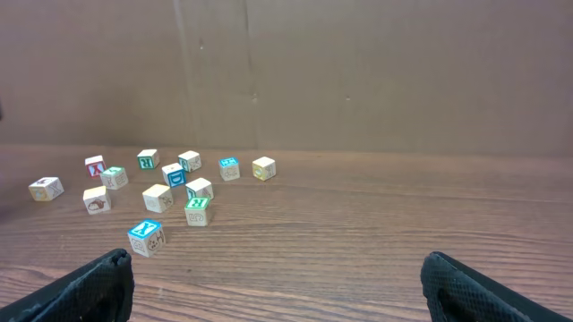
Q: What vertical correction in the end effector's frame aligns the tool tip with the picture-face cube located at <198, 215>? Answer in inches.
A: Down by 6.6 in.
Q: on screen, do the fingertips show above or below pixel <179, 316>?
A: Above.
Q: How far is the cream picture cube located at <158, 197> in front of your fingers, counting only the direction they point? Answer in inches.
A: 11.7 in.
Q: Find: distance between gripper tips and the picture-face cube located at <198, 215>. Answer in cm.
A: 33.4 cm.
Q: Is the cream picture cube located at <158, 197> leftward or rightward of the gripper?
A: Left.
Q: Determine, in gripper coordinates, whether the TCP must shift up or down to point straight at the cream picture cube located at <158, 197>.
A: Down.
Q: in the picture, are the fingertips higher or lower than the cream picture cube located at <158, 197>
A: Lower.
